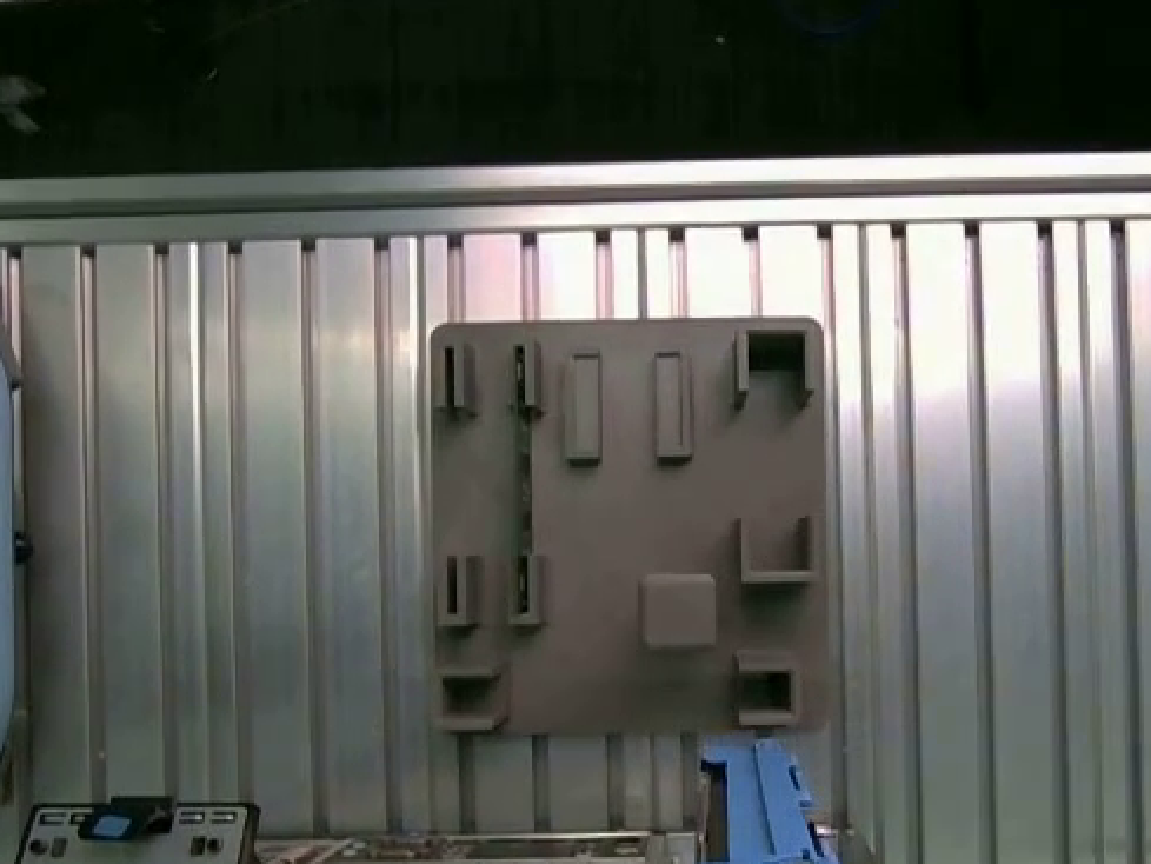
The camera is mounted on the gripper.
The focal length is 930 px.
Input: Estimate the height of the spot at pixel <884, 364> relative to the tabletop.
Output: The spot at pixel <884, 364> is 0.000 m above the tabletop.
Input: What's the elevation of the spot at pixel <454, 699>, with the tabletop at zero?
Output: Measured up from the tabletop, the spot at pixel <454, 699> is at 0.032 m.
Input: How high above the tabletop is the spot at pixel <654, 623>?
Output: The spot at pixel <654, 623> is 0.147 m above the tabletop.
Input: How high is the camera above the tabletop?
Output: The lens's height over the tabletop is 0.499 m.
